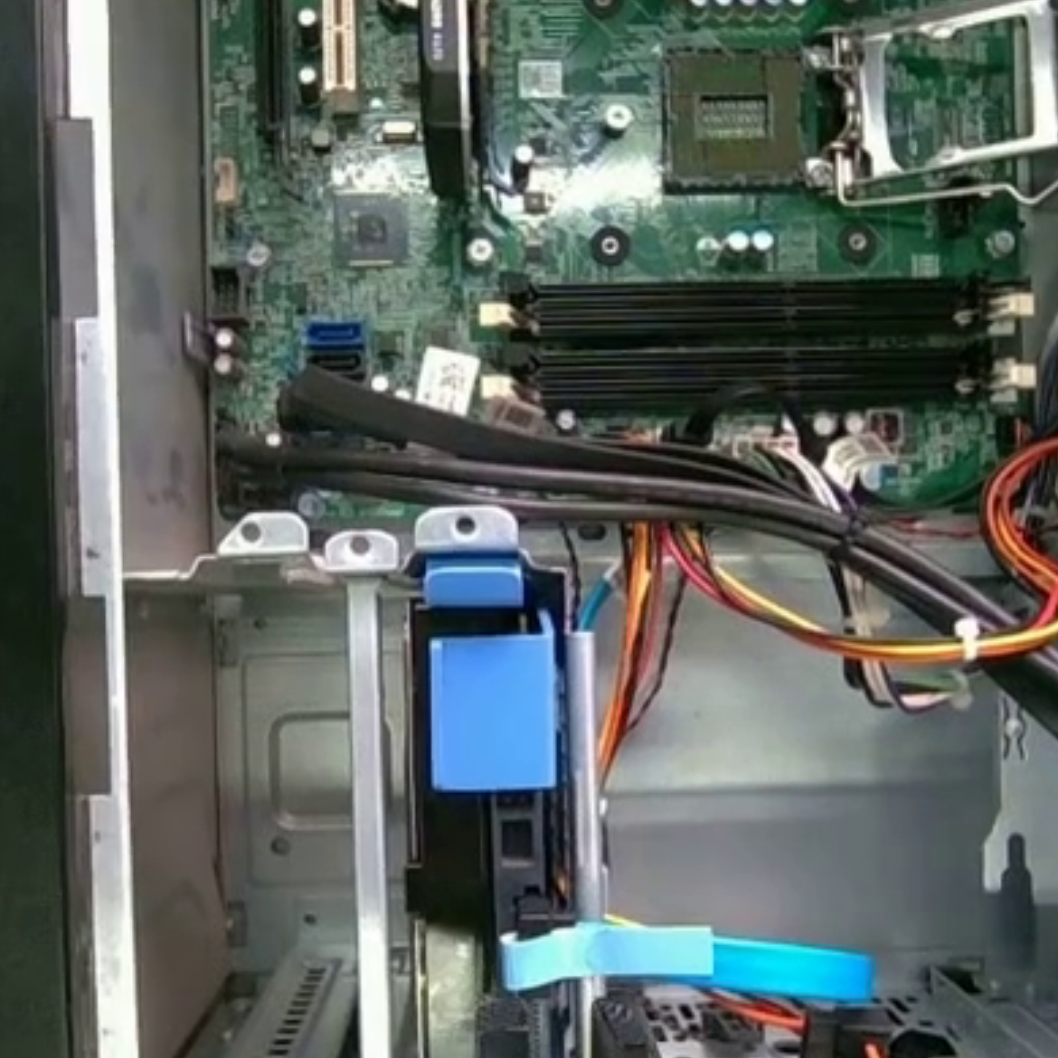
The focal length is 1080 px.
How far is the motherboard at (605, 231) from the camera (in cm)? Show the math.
Real size ≈ 24.5 cm
Opposite edges: (210, 231), (1021, 231)
Apparent size = 1021 − 210 = 811 px
Distance from the camera = focal length × real size / apparent size = 1080 × 24.5 / 811 = 32.6 cm
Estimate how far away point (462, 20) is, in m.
0.253
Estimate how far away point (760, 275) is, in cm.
32.1
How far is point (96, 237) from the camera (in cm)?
17.0
